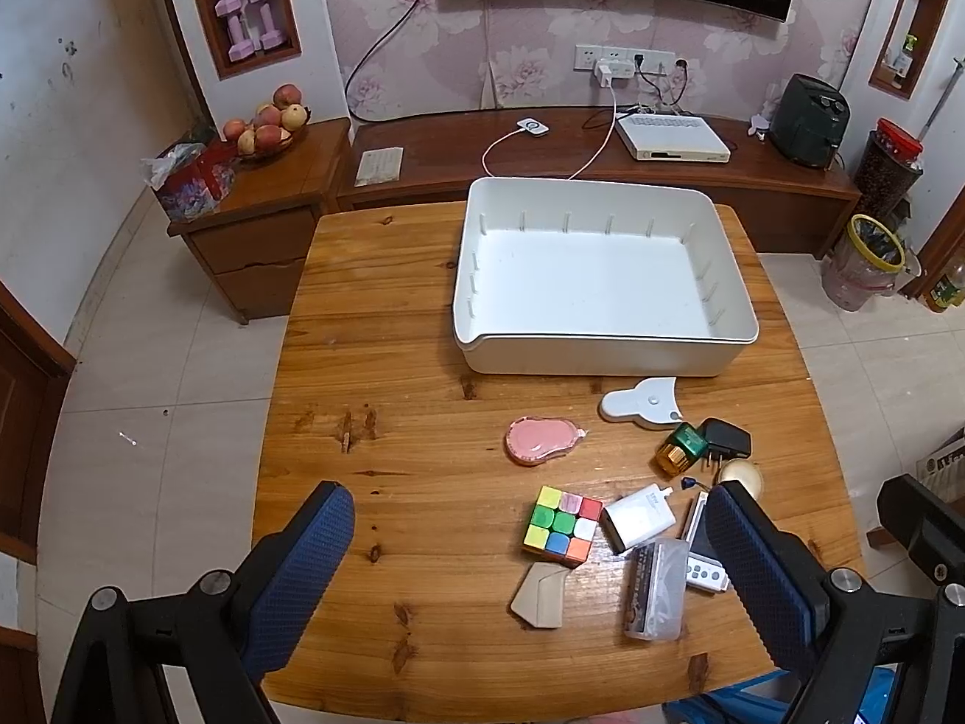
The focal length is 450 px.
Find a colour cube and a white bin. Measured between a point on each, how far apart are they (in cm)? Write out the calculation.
Colour cube: pixel (562, 527), depth ≈ 34.9 cm
White bin: pixel (579, 277), depth ≈ 55.7 cm
Offset across the image ≈ 24.1 cm
Depth offset = 55.7 - 34.9 = 20.8 cm
Total distance = √(offset across the image² + depth offset²) = √(24.1² + 20.8²) = 31.8 cm
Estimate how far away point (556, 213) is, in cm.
57.3
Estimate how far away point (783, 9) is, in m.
0.933
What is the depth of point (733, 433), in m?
0.427
